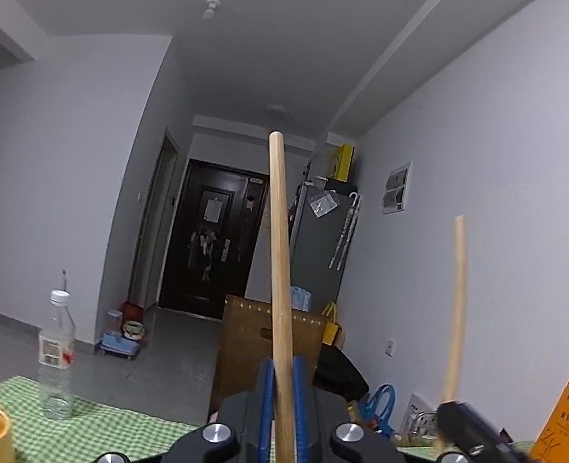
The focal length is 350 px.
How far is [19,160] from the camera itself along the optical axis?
7.510 feet

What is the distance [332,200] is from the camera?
315.7 cm

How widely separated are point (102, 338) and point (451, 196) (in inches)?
107.77

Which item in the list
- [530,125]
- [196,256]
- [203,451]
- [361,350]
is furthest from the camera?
[196,256]

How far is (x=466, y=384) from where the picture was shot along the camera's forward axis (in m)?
1.155

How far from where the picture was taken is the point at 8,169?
226.6 centimetres

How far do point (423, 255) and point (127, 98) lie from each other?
2.471m

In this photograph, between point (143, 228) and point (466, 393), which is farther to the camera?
point (143, 228)

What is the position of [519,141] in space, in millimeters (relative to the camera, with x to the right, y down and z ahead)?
(980, -418, 1173)

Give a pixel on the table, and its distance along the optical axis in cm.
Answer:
(72, 441), 39.5 cm

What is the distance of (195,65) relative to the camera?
3046 millimetres

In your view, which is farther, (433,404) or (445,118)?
(445,118)

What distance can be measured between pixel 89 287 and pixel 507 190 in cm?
276.9

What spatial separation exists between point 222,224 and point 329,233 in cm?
204.8

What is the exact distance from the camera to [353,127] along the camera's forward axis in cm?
349.1

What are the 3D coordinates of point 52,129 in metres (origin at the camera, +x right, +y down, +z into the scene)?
(-1.933, -0.940, 2.351)

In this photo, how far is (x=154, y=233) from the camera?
12.772ft

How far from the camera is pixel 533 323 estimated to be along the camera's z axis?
914 millimetres
